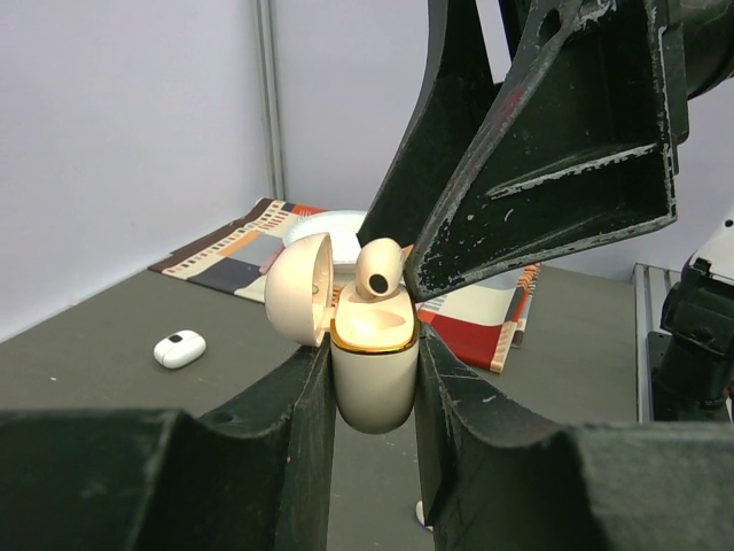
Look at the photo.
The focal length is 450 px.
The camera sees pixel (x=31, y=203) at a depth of 22.4 inches.
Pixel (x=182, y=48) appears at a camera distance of 28.0 inches.
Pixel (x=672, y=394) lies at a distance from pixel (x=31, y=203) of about 31.2 inches.
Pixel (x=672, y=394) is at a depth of 18.6 inches.
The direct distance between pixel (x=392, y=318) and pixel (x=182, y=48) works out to 30.3 inches.
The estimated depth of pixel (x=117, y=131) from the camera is 25.5 inches.
